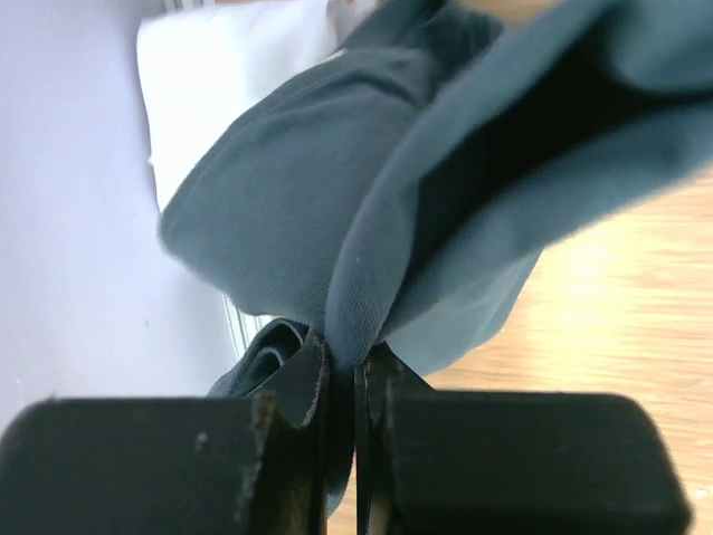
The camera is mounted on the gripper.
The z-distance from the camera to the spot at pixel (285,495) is 5 cm.
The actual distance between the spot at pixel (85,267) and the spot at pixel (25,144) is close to 8 cm.
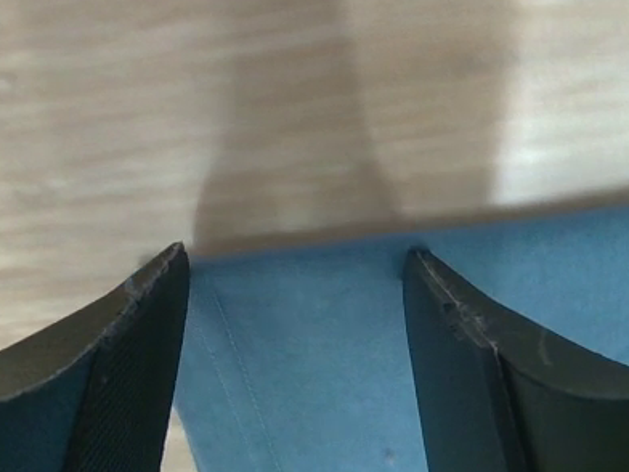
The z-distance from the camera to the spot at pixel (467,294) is 11 cm.
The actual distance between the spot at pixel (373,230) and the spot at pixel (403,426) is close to 6 cm.
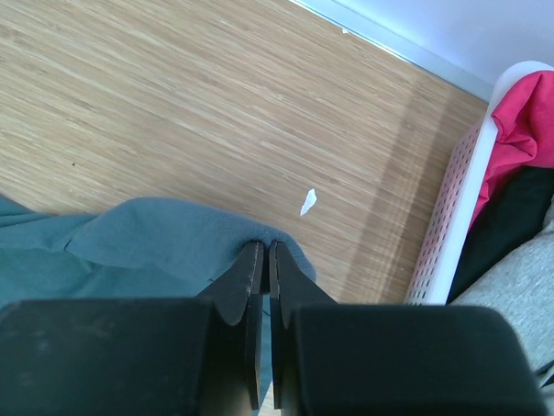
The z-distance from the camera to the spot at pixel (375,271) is 36 cm.
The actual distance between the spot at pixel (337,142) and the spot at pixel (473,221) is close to 15 cm.
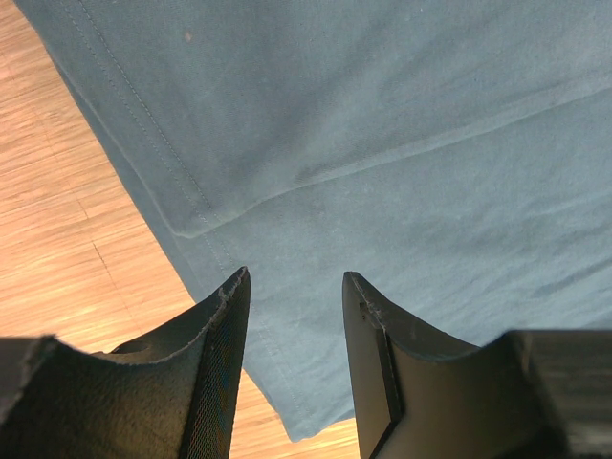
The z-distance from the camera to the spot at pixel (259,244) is 21 cm.
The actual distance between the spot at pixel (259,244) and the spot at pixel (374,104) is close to 9 cm.
